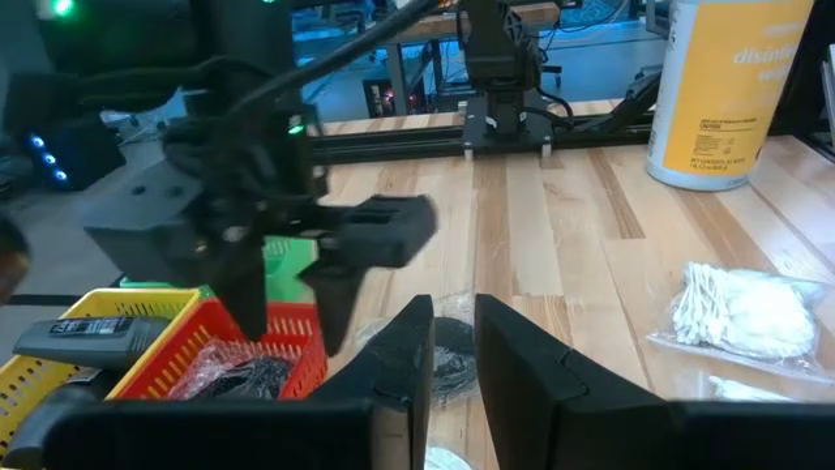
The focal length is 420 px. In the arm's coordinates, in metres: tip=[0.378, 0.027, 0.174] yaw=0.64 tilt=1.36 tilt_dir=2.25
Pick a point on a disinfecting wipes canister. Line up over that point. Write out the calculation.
Disinfecting wipes canister: at (722, 90)
Spot straight below the gripper: below the picture
Error right in the picture: about 0.268 m
Error up in the picture: about 0.330 m
Picture right, in the arm's axes = (cos(yaw), sin(yaw)) = (cos(0.64), sin(0.64)) = (0.802, 0.597)
Picture up, in the arm's axes = (-sin(yaw), cos(yaw)) = (-0.597, 0.802)
Move = error right * picture right + error up * picture up = 0.268 * (0.802, 0.597) + 0.330 * (-0.597, 0.802) = (0.018, 0.425) m
Goal = tip + move = (0.378, 0.027) + (0.018, 0.425) = (0.396, 0.452) m
Length of the move = sqrt(0.018^2 + 0.425^2) = 0.425 m
Already lined up (within 0.02 m)? 0.425 >= 0.02, so no
